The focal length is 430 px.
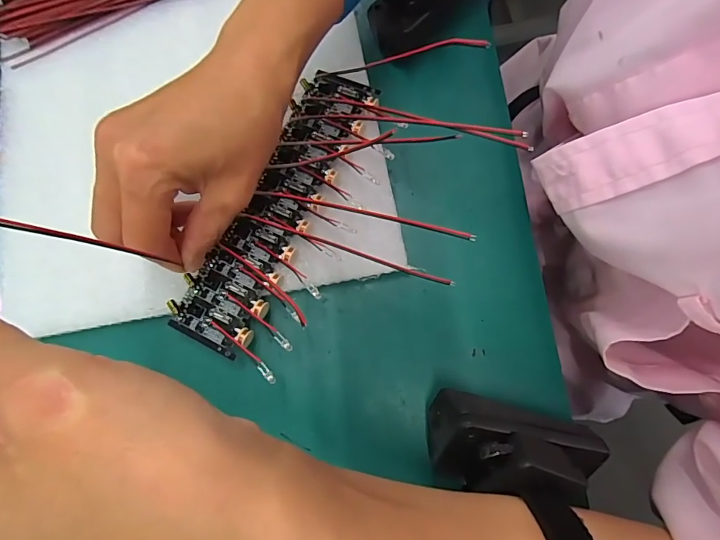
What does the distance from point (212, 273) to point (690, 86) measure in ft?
0.73

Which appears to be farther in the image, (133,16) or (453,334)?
(133,16)

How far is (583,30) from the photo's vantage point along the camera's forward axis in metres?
0.20

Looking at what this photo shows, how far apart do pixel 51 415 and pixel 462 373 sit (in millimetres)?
174

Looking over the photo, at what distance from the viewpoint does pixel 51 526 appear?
8.4 cm

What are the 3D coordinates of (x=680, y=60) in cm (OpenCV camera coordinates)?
(12.0, -7.9, 16.0)

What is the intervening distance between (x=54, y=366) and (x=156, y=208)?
89 millimetres

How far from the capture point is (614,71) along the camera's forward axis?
17.9 centimetres

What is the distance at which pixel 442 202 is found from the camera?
24.0 centimetres

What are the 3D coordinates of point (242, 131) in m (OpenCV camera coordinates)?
(-0.048, -0.056, 0.174)

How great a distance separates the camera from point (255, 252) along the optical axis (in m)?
0.22

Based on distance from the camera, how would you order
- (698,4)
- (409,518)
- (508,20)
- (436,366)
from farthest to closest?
(508,20) > (436,366) > (698,4) > (409,518)

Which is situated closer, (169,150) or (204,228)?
(169,150)

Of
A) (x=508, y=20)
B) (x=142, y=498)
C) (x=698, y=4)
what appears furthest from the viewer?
(x=508, y=20)

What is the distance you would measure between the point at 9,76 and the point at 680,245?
1.192 ft

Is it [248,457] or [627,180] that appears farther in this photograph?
[627,180]

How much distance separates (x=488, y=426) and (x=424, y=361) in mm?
57

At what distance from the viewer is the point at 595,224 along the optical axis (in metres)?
0.18

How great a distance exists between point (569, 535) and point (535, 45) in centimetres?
42.6

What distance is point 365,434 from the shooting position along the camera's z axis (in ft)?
0.70

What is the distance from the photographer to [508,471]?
0.16 meters

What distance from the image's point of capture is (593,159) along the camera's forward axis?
181mm

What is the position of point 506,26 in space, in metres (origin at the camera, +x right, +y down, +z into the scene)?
(0.336, -0.558, 0.976)
